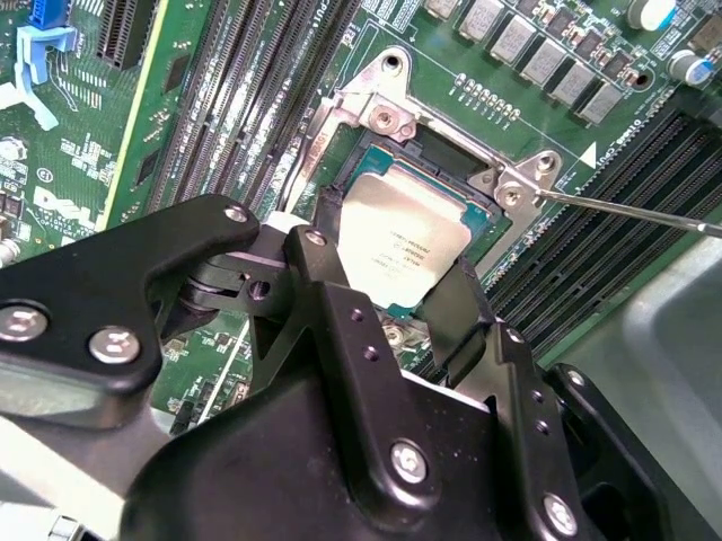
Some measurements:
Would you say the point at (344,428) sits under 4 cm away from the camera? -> no
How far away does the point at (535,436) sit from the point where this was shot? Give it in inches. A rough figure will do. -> Looks like 3 in.
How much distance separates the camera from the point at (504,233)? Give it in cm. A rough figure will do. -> Its depth is about 15 cm.
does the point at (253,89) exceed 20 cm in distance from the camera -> no
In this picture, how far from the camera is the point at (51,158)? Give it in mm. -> Its depth is about 145 mm.
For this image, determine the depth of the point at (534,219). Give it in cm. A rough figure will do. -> Approximately 15 cm.
